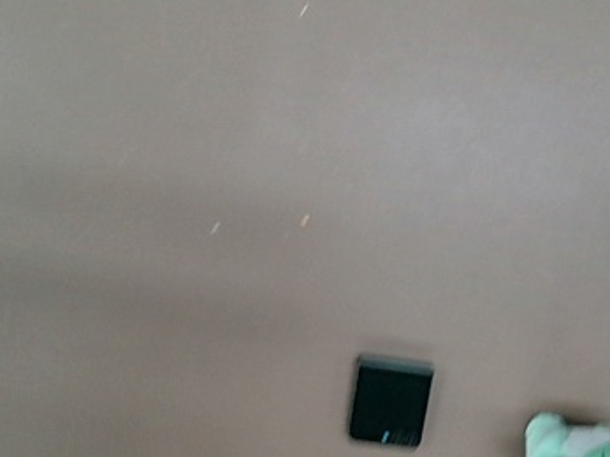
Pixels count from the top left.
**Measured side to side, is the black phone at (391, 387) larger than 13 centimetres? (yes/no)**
No

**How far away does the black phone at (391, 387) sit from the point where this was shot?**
Approximately 64.2 centimetres

